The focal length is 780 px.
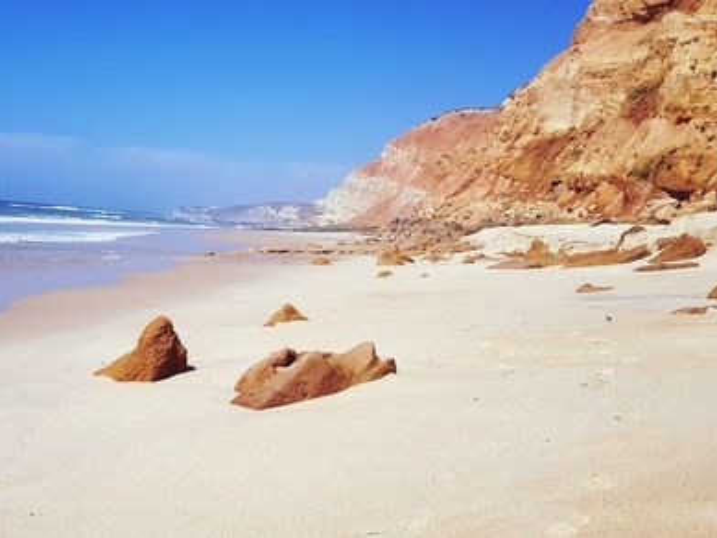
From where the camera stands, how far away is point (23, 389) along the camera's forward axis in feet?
20.6

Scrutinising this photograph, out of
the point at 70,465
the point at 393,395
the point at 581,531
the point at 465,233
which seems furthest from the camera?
the point at 465,233

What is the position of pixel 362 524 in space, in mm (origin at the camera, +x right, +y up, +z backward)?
(13, -1003, -3080)

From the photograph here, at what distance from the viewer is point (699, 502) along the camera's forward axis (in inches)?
116

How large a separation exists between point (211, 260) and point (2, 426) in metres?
21.6

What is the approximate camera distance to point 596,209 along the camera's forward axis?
33.7m

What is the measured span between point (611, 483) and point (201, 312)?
9.53 meters

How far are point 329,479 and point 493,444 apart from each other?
84 cm

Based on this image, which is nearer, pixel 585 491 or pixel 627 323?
pixel 585 491

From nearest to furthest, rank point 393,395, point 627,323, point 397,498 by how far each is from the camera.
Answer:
point 397,498 < point 393,395 < point 627,323

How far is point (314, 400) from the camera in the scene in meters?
5.29

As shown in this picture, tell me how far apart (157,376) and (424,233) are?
32.7 meters

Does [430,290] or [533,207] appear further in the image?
[533,207]

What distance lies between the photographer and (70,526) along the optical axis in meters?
3.31

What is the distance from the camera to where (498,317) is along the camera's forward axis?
28.7 feet

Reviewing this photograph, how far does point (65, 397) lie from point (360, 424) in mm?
2738

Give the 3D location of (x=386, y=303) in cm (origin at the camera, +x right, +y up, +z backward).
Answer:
(42, -52, -1207)

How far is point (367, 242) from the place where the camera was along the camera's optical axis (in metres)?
41.1

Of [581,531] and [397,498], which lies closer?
[581,531]

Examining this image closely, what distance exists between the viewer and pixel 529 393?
4.82 m

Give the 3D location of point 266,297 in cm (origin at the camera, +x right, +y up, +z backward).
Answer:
(-171, -53, -1436)

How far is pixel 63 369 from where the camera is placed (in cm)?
719

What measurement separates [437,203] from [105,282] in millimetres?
37944
